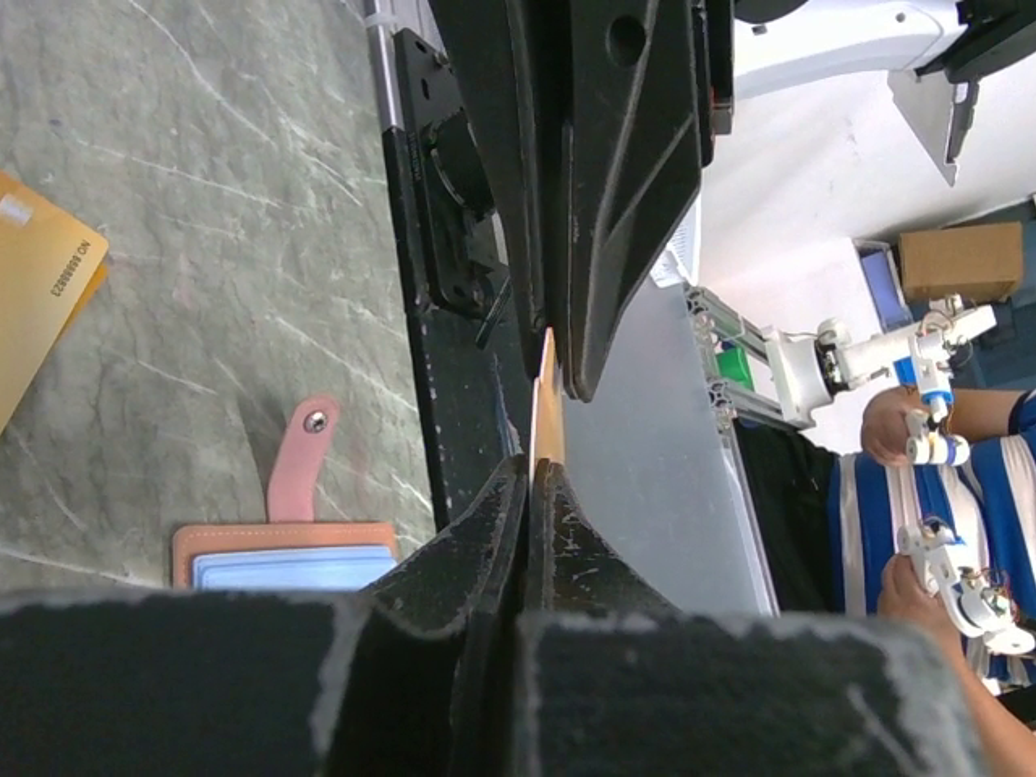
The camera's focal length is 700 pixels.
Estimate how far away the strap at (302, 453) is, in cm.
29.3
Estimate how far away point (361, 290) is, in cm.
36.8
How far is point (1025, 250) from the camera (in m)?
2.276
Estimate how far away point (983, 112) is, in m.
1.601
